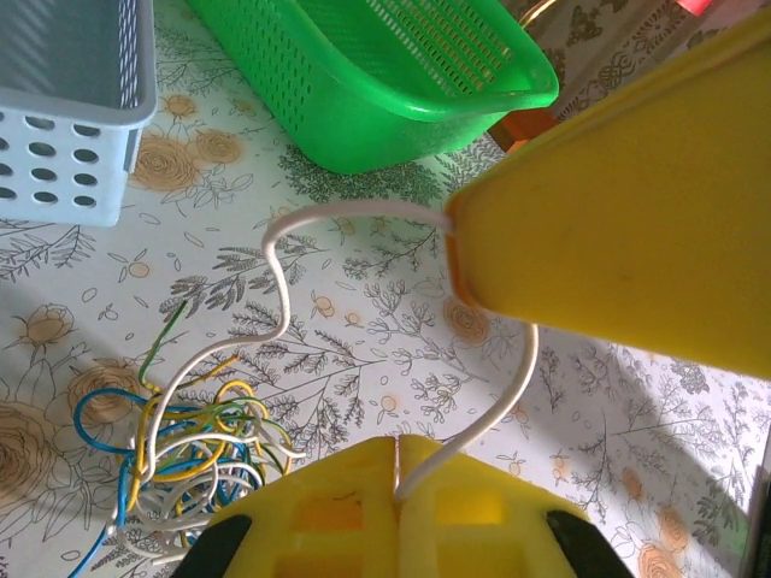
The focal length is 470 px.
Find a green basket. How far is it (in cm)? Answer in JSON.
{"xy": [374, 83], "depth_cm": 24.7}
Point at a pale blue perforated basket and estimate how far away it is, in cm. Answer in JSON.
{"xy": [76, 57], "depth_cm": 28.0}
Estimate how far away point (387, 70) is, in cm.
45.5
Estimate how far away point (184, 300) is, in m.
0.238
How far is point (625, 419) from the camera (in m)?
0.357
